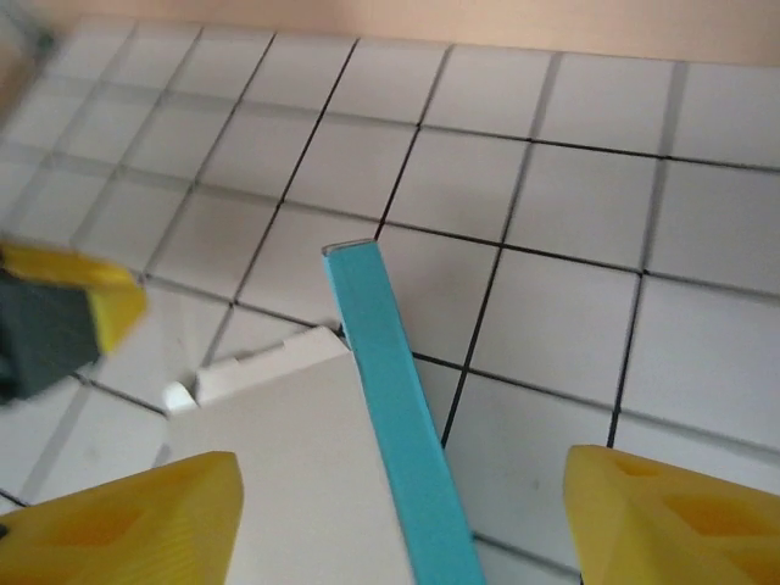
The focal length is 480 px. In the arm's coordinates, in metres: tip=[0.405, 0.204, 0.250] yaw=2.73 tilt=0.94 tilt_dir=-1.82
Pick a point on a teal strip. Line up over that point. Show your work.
Teal strip: at (440, 545)
Spot straight below the gripper: (456, 505)
Offset right in the picture ~ -0.007 m
Offset up in the picture ~ -0.014 m
Picture right, in the arm's axes = (cos(yaw), sin(yaw)) = (cos(2.73), sin(2.73)) = (-0.916, 0.400)
Picture up, in the arm's axes = (-sin(yaw), cos(yaw)) = (-0.400, -0.916)
Move = offset right * picture right + offset up * picture up = -0.007 * (-0.916, 0.400) + (-0.014) * (-0.400, -0.916) = (0.012, 0.010) m
Goal = tip + move = (0.405, 0.204) + (0.012, 0.010) = (0.417, 0.214) m
Distance to move = sqrt(0.012**2 + 0.010**2) = 0.016 m
Lined up to begin with (within 0.02 m)? 0.016 < 0.02, so yes
